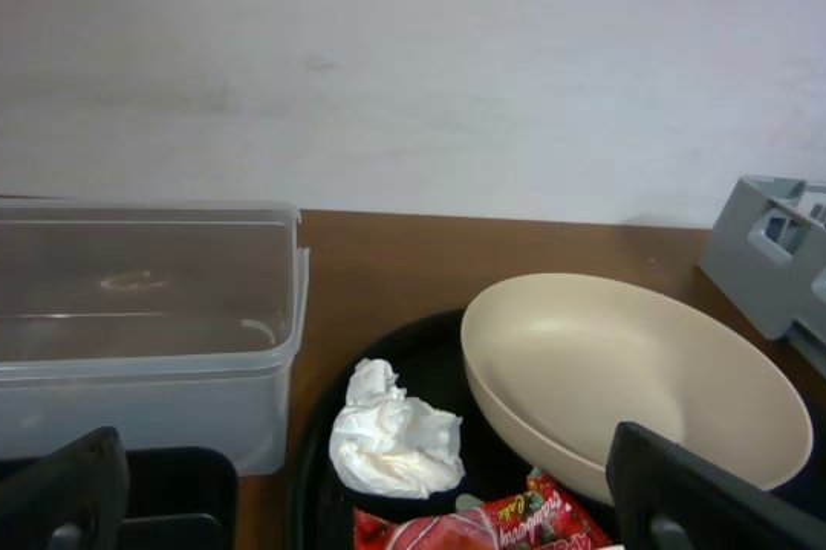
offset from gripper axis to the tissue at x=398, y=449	0.5 in to the right, 5.8 in down.
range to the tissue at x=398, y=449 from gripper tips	8.1 in.
